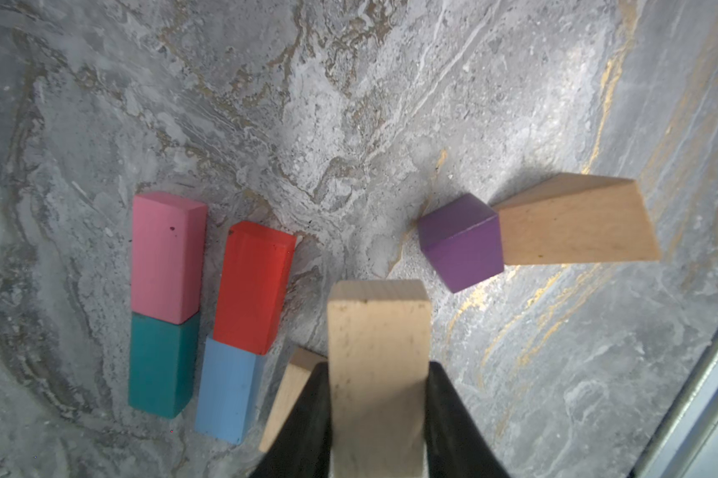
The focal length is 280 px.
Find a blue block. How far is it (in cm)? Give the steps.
Position in the image: (226, 391)
Edges: (200, 385), (254, 398)
Span in the image = √((254 − 200)² + (398 − 385)²) = 56 px
Real span ≈ 3.1 cm
Depth = focal length × real span ÷ span in the image = 280 × 3.1 ÷ 56 = 15.5 cm
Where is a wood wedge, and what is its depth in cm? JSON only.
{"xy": [572, 222], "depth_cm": 10.6}
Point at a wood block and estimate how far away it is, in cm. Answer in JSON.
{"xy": [379, 326], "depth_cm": 7.9}
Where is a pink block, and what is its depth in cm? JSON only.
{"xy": [165, 257], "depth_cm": 13.8}
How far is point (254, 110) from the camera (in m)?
0.134
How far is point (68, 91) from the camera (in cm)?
14.0
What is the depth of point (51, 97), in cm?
14.1
